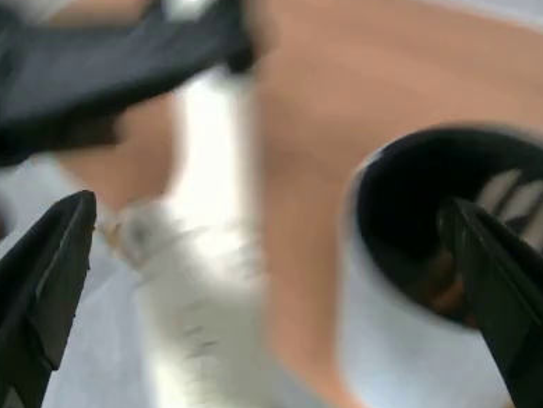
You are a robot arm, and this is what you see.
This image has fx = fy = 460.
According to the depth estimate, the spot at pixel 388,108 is 60.9 centimeters from the camera.
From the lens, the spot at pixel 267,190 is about 54.9 centimeters away.
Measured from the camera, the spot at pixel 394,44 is 69.7 centimeters away.
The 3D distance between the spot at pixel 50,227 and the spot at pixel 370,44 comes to 68.2 centimeters.
